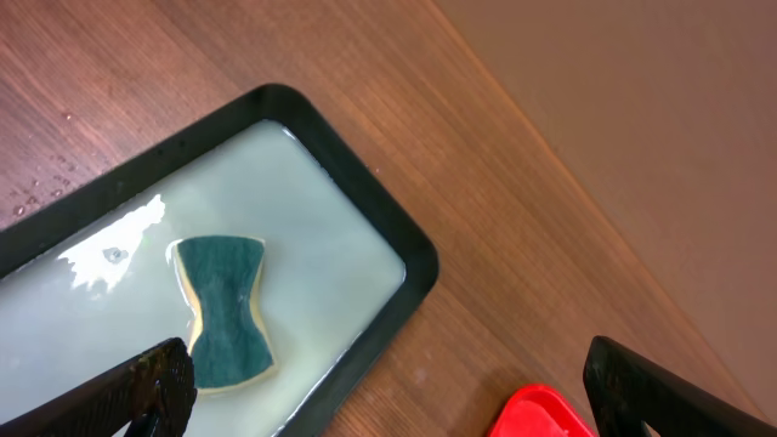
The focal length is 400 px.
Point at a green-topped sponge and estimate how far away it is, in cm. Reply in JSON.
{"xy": [216, 260], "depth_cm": 23.3}
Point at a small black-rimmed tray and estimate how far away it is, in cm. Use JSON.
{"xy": [255, 175], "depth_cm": 29.0}
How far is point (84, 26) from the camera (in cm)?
27.0
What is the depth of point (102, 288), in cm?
22.8
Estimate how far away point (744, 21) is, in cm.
29.9
